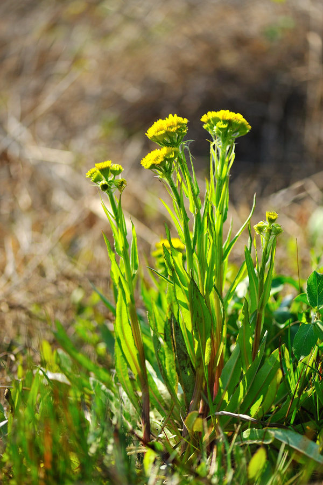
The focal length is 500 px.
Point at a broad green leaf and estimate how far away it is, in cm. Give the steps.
Position in the image: (182, 362)
Edge pixels: (171, 314), (188, 408)
Span in the image = √((188 - 171)² + (408 - 314)²) = 96 px
True span ≈ 7.9 cm
Depth = focal length × true span / span in the image = 500 × 7.9 / 96 = 41.1 cm
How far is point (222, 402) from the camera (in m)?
0.414
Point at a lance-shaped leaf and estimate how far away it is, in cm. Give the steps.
Position in the image: (126, 335)
Edge pixels: (119, 280), (139, 384)
Span in the image = √((139 - 119)² + (384 - 280)²) = 106 px
True span ≈ 9.1 cm
Depth = focal length × true span / span in the image = 500 × 9.1 / 106 = 42.9 cm
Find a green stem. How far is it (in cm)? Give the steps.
Position in the image: (134, 327)
Edge pixels: (110, 191), (149, 441)
Span in the image = √((149 - 110)² + (441 - 191)²) = 253 px
True span ≈ 21.4 cm
Depth = focal length × true span / span in the image = 500 × 21.4 / 253 = 42.3 cm
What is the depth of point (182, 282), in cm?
40.6
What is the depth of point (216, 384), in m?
0.419
